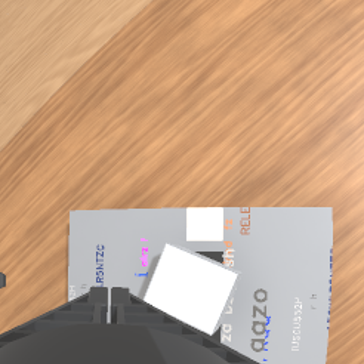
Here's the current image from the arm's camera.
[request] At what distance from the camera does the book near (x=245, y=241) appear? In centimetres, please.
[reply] 30.7 centimetres
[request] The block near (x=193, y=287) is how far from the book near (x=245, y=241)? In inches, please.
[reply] 2.2 inches
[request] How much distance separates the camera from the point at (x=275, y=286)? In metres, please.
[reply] 0.295 metres
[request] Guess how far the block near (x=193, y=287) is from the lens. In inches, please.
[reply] 10.9 inches
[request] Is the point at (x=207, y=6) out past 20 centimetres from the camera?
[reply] yes
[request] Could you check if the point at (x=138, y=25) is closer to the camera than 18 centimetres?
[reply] no
